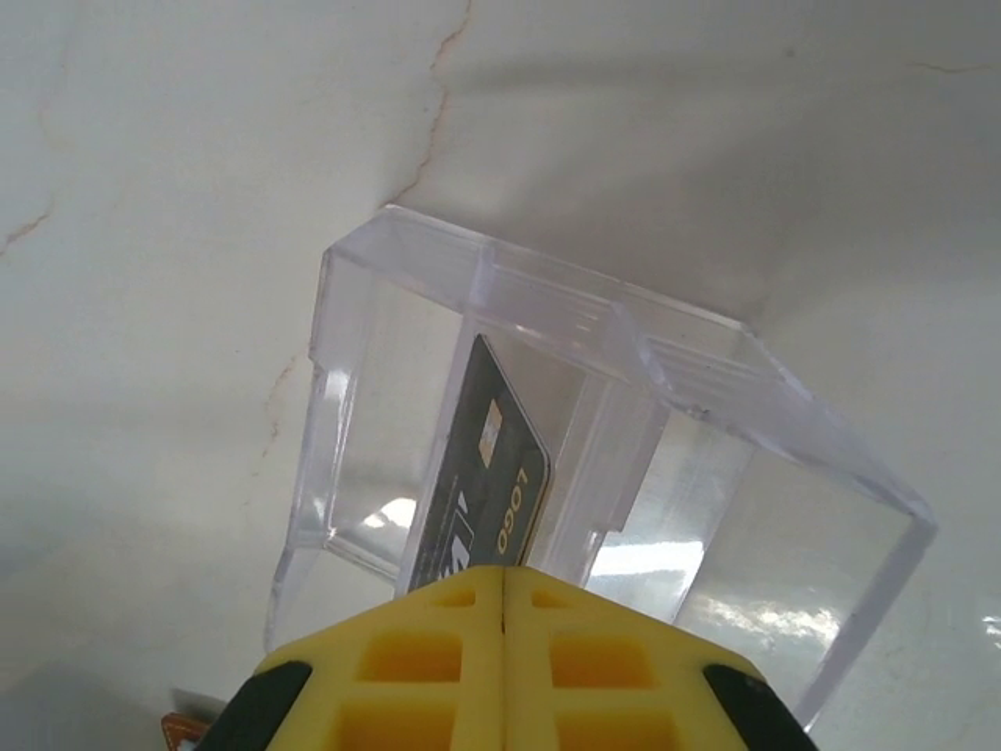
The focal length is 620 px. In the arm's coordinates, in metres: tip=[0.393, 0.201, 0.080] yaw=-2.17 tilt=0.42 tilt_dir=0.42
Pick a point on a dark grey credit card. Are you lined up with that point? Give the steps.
Dark grey credit card: pixel (493, 470)
Going straight down, the gripper lands at: (588, 464)
Error right in the picture ≈ -0.015 m
Error up in the picture ≈ 0.007 m
Picture right, in the arm's axes = (cos(yaw), sin(yaw)) = (cos(-2.17), sin(-2.17)) = (-0.564, -0.826)
Picture up, in the arm's axes = (-sin(yaw), cos(yaw)) = (0.826, -0.564)
Move = error right · picture right + error up · picture up = -0.015 · (-0.564, -0.826) + 0.007 · (0.826, -0.564) = (0.014, 0.008) m
Goal = tip + move = (0.393, 0.201) + (0.014, 0.008) = (0.407, 0.209) m
Distance to move = √(0.014² + 0.008²) = 0.016 m
Lined up (within 0.02 m)? 0.016 < 0.02, so yes
